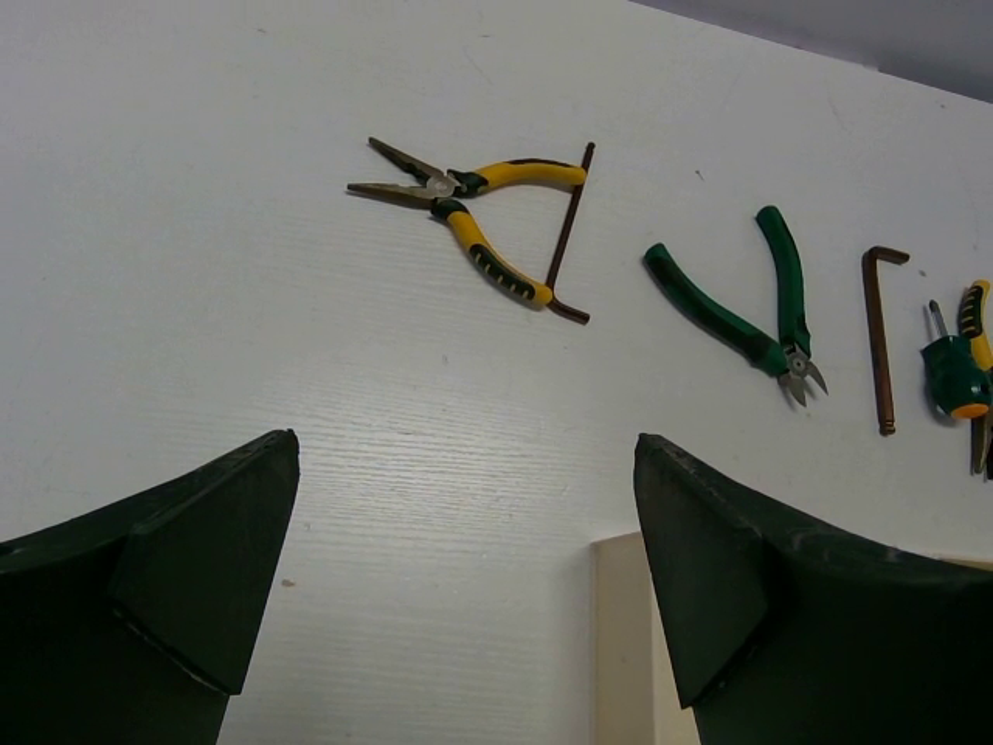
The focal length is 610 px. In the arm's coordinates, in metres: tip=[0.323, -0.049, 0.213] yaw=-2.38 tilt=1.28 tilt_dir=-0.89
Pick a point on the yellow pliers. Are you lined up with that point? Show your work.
Yellow pliers: pixel (436, 190)
Spot straight below the gripper: (382, 545)
Error right in the image ≈ 0.018 m
Error up in the image ≈ 0.227 m
Image right, in the arm's axes = (cos(yaw), sin(yaw)) = (cos(-2.38), sin(-2.38)) = (-0.724, -0.690)
Image up, in the arm's axes = (-sin(yaw), cos(yaw)) = (0.690, -0.724)
Move = error right × image right + error up × image up = 0.018 × (-0.724, -0.690) + 0.227 × (0.690, -0.724) = (0.144, -0.177) m
New position = tip + move = (0.323, -0.049) + (0.144, -0.177) = (0.467, -0.226) m
Distance to move = √(0.144² + (-0.177)²) = 0.228 m
Lined up (within 0.02 m)? 0.228 ≥ 0.02, so no
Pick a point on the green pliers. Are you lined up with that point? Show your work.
Green pliers: pixel (784, 357)
Spot straight below the gripper: (382, 545)
Error right in the image ≈ 0.261 m
Error up in the image ≈ 0.131 m
Image right, in the arm's axes = (cos(yaw), sin(yaw)) = (cos(-2.38), sin(-2.38)) = (-0.724, -0.690)
Image up, in the arm's axes = (-sin(yaw), cos(yaw)) = (0.690, -0.724)
Move = error right × image right + error up × image up = 0.261 × (-0.724, -0.690) + 0.131 × (0.690, -0.724) = (-0.099, -0.275) m
New position = tip + move = (0.323, -0.049) + (-0.099, -0.275) = (0.224, -0.324) m
Distance to move = √((-0.099)² + (-0.275)²) = 0.292 m
Lined up (within 0.02 m)? 0.292 ≥ 0.02, so no
